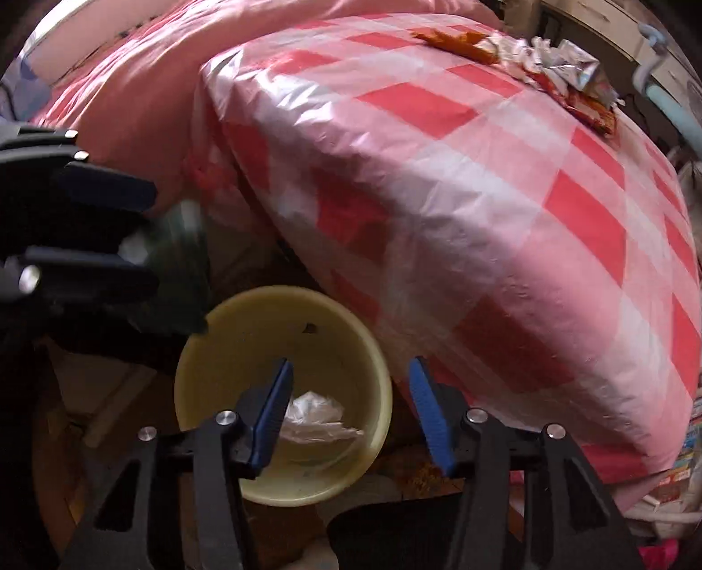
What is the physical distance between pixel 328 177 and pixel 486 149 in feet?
0.243

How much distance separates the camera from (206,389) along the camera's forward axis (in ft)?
0.848

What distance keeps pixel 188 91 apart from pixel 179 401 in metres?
0.313

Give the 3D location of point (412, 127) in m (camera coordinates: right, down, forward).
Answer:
(0.028, -0.072, 0.108)

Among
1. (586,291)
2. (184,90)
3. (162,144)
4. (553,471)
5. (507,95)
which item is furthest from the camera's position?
(162,144)

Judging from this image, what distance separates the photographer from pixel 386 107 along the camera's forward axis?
0.115m

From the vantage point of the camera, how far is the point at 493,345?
3.85 inches

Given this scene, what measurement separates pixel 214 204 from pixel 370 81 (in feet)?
0.654

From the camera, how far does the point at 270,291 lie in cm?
23.5

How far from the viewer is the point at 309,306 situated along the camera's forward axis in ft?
0.782

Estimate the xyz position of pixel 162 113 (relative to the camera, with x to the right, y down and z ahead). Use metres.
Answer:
(-0.180, -0.167, 0.180)

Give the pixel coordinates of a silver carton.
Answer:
[571, 67]

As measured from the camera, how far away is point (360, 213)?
0.381ft

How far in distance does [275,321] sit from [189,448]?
208 millimetres

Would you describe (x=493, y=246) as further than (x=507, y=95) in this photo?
No

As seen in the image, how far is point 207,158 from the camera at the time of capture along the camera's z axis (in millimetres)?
231

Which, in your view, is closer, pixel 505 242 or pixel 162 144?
pixel 505 242

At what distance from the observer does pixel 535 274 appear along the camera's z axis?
0.078 m
